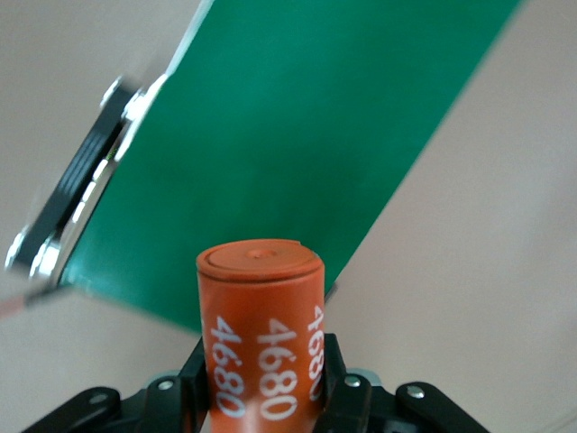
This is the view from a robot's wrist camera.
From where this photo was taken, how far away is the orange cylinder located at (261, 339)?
4.4 inches or so.
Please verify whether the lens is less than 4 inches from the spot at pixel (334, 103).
no
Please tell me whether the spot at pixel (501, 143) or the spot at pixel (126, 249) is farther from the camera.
The spot at pixel (501, 143) sits farther back.
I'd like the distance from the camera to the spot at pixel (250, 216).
Estimated at 8.2 inches.
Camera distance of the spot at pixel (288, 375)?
Approximately 4.5 inches.
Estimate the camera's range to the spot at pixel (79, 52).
The camera is 8.9 inches from the spot at pixel (79, 52).
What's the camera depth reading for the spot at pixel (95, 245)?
Approximately 7.8 inches.
